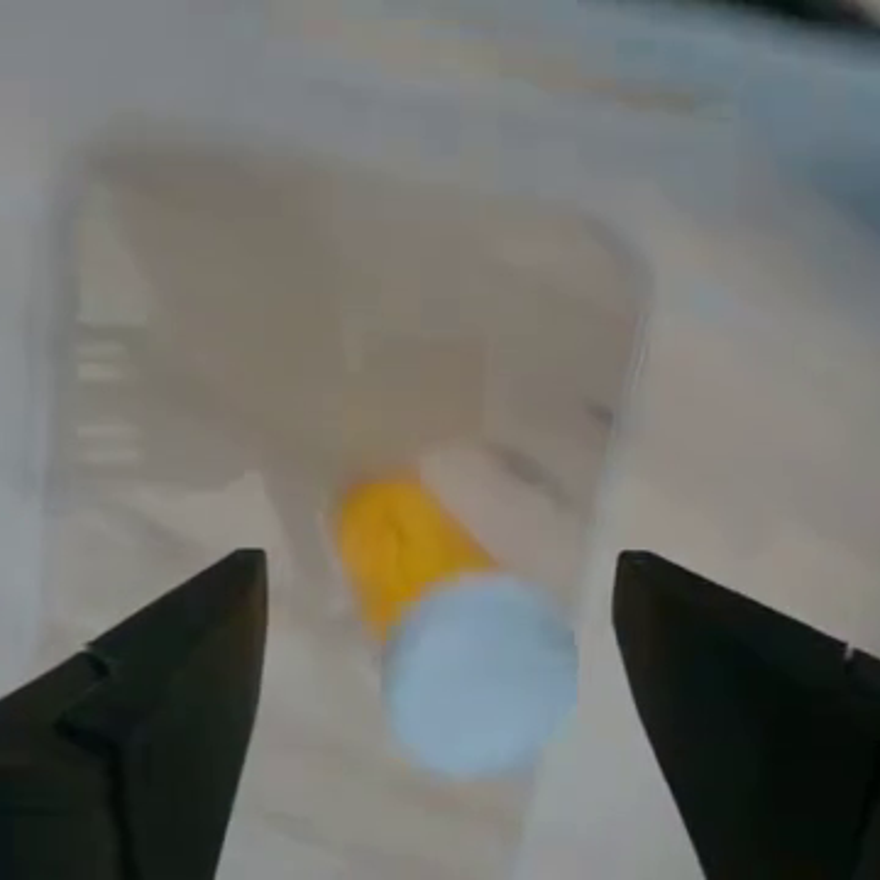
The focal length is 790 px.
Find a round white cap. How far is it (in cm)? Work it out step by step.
Pixel: (482, 651)
Edge pixels: (385, 674), (575, 674)
Span in pixels = 575 - 385 = 190 px
Real span ~ 2.7 cm
Distance = focal length * real span / span in pixels = 790 * 2.7 / 190 = 11.2 cm
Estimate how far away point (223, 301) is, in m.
0.153
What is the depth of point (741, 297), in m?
0.170
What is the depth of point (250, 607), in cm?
9.4
